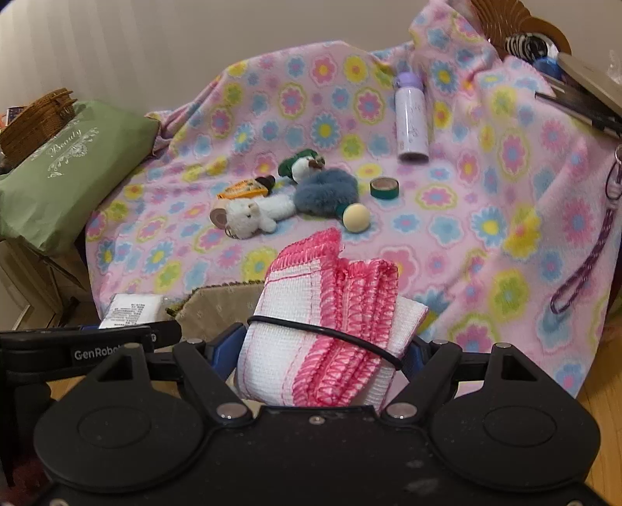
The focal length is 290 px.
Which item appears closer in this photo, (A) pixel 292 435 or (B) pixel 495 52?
(A) pixel 292 435

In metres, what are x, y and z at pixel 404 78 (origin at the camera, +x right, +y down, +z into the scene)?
(0.174, -0.366, 0.494)

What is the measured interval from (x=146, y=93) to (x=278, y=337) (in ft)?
2.760

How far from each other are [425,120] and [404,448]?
574mm

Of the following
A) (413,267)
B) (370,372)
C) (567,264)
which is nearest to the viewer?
(370,372)

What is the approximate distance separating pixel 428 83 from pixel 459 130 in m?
0.134

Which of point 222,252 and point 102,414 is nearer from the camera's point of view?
point 102,414

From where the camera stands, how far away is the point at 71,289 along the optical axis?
1249mm

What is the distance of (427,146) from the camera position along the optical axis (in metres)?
0.496

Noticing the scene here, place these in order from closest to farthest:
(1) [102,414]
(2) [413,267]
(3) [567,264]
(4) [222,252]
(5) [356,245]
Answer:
(1) [102,414] < (3) [567,264] < (2) [413,267] < (5) [356,245] < (4) [222,252]

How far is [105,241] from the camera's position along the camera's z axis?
497 millimetres

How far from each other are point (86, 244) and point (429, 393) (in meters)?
0.653

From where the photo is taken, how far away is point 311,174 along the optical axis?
49.8 centimetres

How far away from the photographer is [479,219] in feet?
1.178

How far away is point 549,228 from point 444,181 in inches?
9.72

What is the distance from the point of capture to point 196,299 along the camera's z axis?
352mm

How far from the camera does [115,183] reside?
53.8 cm

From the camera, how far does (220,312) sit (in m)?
0.367

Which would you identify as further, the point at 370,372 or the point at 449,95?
the point at 449,95

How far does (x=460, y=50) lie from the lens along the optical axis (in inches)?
15.90

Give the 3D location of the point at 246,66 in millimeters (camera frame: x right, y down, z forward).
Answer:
(-161, -425, 532)

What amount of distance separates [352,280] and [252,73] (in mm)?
622

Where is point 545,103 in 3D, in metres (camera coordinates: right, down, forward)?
(0.271, -0.184, 0.229)
